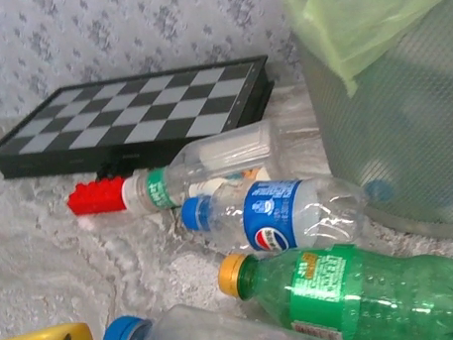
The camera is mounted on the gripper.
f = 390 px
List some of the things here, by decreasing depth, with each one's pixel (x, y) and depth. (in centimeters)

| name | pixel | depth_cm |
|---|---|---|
| clear plastic bottle | [252, 151] | 33.5 |
| clear plastic bottle | [245, 215] | 29.5 |

